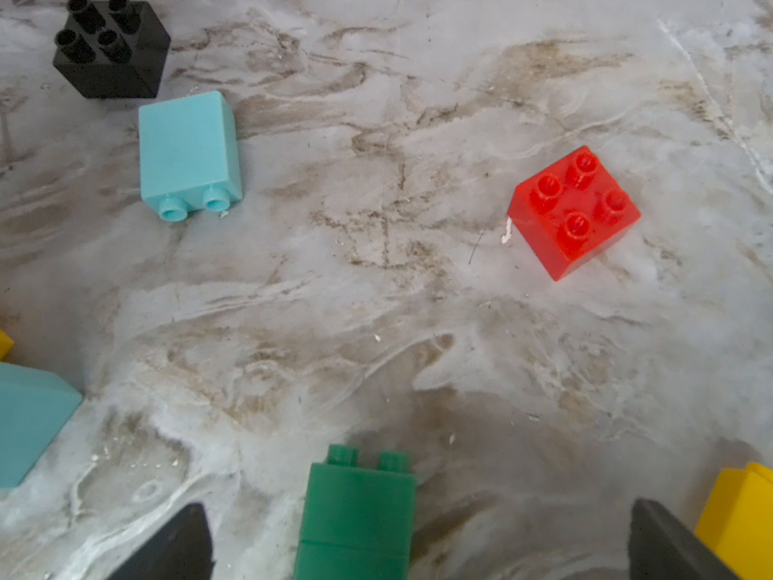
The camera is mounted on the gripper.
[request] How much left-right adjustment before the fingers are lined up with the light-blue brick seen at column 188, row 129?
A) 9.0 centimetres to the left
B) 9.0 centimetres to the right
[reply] A
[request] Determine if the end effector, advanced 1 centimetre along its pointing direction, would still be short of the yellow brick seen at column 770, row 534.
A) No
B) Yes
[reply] B
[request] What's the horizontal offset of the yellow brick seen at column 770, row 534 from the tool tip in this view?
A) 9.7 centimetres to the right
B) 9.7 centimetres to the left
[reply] A
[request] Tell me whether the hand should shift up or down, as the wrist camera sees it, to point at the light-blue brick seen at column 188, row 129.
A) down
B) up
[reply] B
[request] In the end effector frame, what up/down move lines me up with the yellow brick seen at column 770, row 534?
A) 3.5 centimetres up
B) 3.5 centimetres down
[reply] B
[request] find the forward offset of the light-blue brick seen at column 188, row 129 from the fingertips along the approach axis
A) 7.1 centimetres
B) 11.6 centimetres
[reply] B
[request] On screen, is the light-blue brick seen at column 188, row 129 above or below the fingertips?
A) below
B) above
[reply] B
